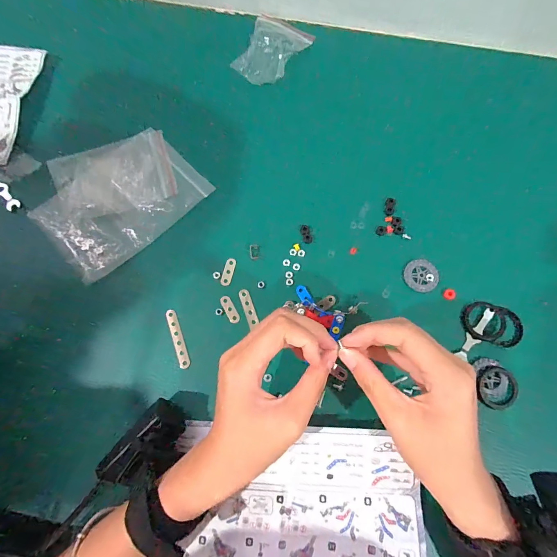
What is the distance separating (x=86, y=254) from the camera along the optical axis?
1.116ft

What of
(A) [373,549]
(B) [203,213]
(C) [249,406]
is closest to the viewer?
(C) [249,406]

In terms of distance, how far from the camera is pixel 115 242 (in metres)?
0.343

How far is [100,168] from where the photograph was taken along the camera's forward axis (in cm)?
35.2

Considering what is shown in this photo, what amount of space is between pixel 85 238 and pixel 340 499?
13.81 inches

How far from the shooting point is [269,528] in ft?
0.882

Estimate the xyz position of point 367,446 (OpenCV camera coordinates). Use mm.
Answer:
(76, 143, 274)

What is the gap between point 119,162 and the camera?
354mm

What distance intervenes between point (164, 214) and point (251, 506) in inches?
11.33

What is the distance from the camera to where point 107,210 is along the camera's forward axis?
34.5 centimetres

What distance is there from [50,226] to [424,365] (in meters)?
0.379

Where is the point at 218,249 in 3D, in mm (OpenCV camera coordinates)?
(-68, -33, 363)

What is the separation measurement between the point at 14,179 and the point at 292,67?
0.346 m

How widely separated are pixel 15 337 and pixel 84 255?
0.100m

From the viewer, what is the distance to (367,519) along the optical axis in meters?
0.264

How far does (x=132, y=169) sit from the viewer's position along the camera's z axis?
13.93 inches

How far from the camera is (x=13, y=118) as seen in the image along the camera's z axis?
0.373m

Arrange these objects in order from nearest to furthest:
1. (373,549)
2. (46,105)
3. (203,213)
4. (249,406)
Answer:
(249,406), (373,549), (203,213), (46,105)

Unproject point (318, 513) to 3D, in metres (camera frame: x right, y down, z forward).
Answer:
(0.033, 0.197, 0.269)

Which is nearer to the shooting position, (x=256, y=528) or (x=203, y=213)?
(x=256, y=528)

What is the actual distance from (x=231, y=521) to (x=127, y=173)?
35.3 centimetres

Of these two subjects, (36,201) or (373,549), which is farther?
(36,201)
